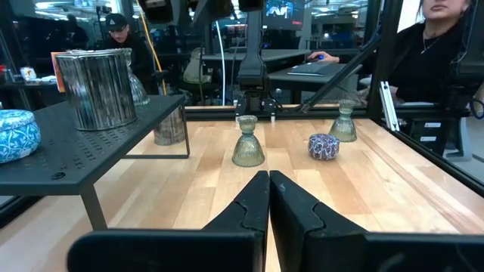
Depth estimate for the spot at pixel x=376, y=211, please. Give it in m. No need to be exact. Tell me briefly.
I'd estimate 0.37 m.

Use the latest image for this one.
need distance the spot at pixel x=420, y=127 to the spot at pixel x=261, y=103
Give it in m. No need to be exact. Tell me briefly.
They're about 0.47 m apart.

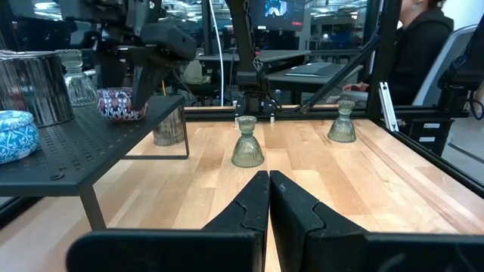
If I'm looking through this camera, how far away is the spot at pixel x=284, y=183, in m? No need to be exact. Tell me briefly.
That's 0.09 m.

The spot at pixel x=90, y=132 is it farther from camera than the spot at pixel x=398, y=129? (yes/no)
No.

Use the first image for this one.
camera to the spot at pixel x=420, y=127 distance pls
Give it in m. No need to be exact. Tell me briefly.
0.71 m.

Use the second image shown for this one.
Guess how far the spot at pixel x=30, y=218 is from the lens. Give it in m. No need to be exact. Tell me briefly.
Maybe 0.37 m.

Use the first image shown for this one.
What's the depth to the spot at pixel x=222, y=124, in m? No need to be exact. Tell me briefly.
It's 0.74 m away.

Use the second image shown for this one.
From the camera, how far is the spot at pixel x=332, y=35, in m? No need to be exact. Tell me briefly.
2.65 m.

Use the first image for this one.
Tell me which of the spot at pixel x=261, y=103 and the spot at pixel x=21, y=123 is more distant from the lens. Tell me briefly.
The spot at pixel x=261, y=103, I'd say.

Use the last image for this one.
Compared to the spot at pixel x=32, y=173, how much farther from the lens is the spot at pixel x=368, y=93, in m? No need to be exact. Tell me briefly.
It's 0.57 m farther away.

